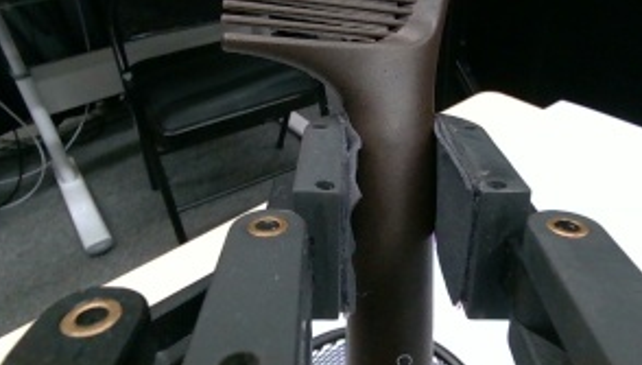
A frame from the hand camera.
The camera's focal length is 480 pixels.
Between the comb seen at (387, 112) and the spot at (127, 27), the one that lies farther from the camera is the spot at (127, 27).
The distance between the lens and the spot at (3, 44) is 1.248 m.
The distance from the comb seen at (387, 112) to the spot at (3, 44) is 1.451 m.
